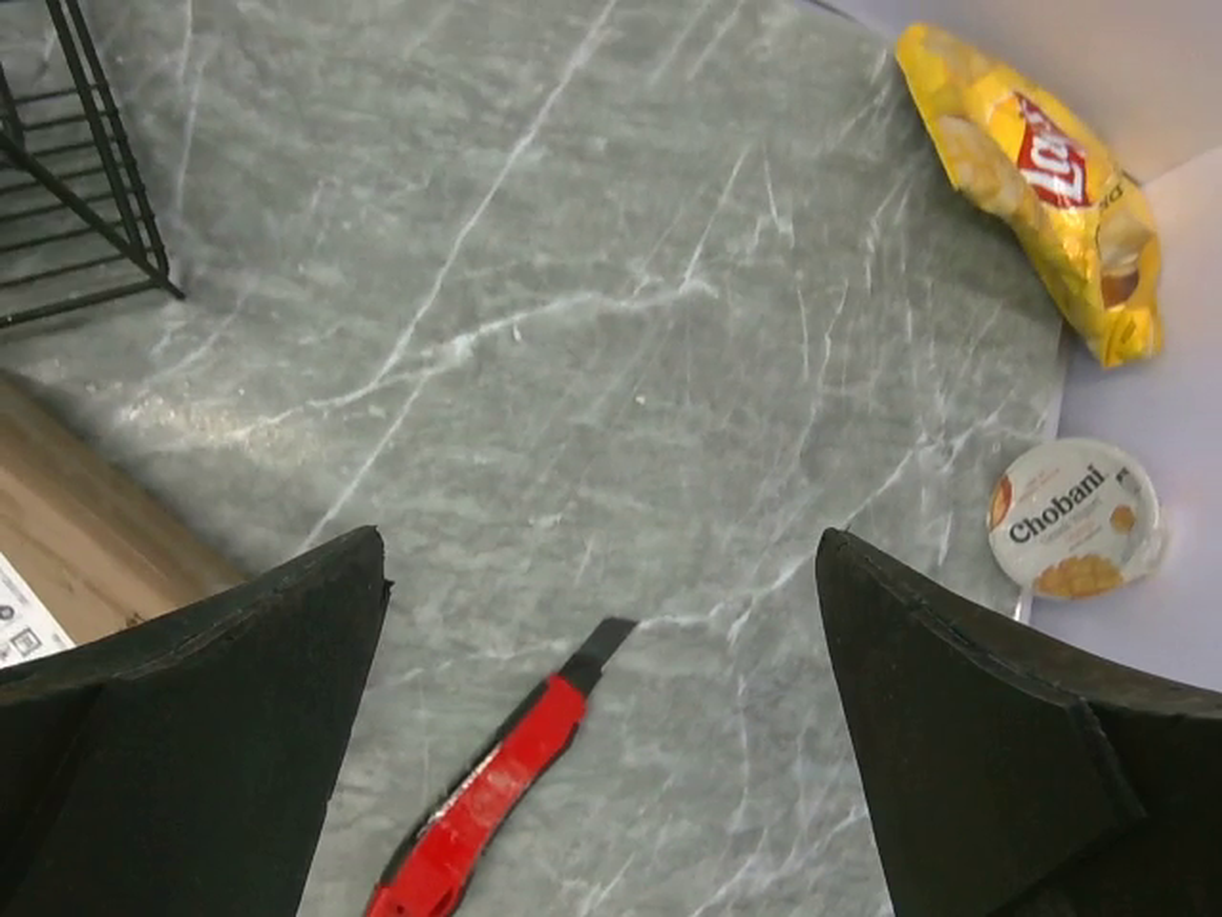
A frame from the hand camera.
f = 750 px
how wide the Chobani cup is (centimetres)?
Approx. 9.2 cm

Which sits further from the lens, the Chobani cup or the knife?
The Chobani cup

